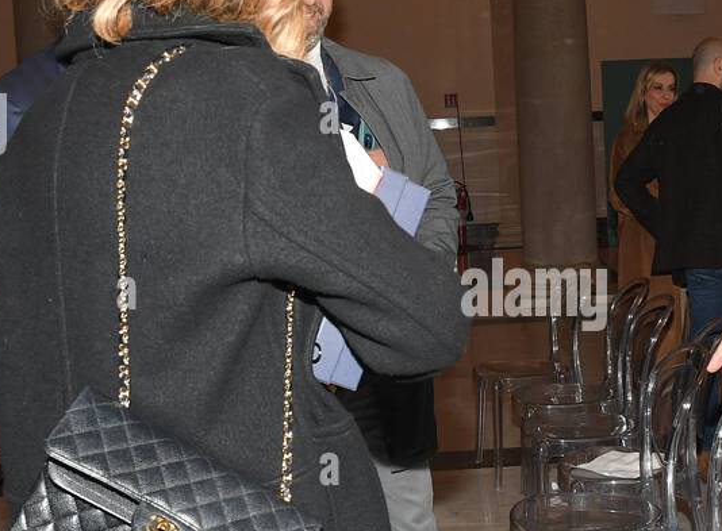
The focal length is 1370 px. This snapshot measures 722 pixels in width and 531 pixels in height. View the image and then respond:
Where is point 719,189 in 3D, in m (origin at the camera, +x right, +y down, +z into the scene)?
(1.55, -0.33, 5.79)

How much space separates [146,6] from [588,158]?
8622 mm

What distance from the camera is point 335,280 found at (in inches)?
55.6

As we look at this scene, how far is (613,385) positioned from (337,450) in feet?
11.8

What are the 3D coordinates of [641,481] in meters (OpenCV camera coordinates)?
(0.81, 0.62, 3.85)

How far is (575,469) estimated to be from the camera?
420cm

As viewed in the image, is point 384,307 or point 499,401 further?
point 499,401

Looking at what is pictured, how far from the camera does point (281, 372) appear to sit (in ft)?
4.94

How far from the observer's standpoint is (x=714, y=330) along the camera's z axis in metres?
3.63

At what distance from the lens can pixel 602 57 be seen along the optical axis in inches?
563

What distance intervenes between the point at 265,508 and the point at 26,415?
12.9 inches

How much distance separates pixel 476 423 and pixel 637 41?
869 centimetres

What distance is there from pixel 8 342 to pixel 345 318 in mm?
388

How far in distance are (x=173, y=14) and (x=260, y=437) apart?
0.46 metres

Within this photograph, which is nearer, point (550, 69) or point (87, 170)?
point (87, 170)

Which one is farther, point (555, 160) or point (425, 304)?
point (555, 160)

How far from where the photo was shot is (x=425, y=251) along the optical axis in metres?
1.50

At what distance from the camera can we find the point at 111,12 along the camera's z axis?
4.96 feet

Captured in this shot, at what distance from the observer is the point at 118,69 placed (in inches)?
58.4

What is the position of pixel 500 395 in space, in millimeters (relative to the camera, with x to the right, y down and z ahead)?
(584, 542, 5667)

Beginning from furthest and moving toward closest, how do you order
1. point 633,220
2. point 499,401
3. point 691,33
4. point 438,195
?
point 691,33, point 633,220, point 499,401, point 438,195

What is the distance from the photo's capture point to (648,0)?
14.2 metres

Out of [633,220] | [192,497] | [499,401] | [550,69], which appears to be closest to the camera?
[192,497]
